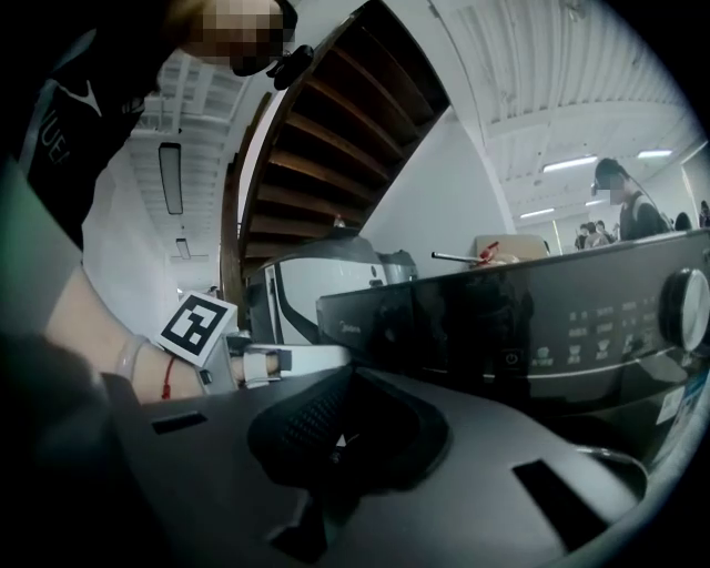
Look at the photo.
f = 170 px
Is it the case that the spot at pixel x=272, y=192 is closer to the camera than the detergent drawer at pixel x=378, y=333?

no

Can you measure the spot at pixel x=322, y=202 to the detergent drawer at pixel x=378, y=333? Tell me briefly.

approx 154.5cm

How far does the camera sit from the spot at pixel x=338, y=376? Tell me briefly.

9.6cm.

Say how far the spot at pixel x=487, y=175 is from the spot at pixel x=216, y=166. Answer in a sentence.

I get 284.0cm.

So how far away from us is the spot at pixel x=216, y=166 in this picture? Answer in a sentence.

The depth is 135.9cm.

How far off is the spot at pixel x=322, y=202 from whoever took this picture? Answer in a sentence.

The spot at pixel x=322, y=202 sits about 144.6cm away.

